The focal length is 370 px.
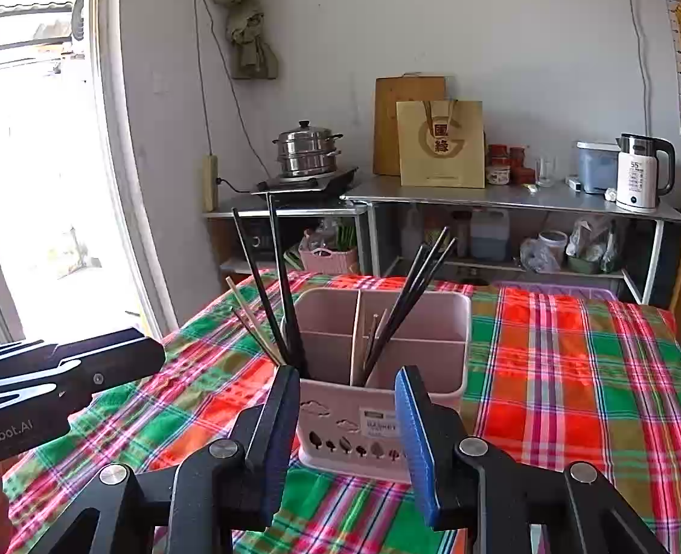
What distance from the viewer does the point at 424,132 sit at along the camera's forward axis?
4.040 feet

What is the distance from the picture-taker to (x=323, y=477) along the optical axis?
0.301 metres

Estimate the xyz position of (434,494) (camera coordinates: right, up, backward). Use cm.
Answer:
(2.0, -4.5, -6.7)

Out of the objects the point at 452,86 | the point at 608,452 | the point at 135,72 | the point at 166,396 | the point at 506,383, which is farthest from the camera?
the point at 452,86

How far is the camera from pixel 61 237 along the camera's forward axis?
298.3 centimetres

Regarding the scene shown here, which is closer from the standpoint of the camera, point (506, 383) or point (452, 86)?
point (506, 383)

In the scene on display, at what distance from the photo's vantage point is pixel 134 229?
1.299m

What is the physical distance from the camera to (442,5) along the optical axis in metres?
1.221

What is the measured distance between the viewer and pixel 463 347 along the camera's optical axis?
10.65 inches

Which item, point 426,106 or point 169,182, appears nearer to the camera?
point 426,106

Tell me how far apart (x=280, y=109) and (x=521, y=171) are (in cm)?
115.7

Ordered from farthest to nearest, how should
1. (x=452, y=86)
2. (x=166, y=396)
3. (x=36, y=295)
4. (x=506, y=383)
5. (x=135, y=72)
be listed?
(x=36, y=295), (x=452, y=86), (x=135, y=72), (x=166, y=396), (x=506, y=383)

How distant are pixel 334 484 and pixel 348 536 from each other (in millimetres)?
57

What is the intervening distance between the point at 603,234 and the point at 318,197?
3.720 feet

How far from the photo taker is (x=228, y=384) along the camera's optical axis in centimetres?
43.5

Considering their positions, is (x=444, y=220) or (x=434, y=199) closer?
(x=434, y=199)

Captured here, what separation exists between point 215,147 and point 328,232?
2.158ft

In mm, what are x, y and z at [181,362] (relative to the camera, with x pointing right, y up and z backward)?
(-226, -121, -484)

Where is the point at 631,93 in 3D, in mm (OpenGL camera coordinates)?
(1181, 759, -1026)

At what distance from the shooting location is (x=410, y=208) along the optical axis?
150.6cm

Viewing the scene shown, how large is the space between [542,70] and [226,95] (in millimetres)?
1374

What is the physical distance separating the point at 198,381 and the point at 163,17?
4.797 ft

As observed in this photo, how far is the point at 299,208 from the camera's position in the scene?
1.316 metres
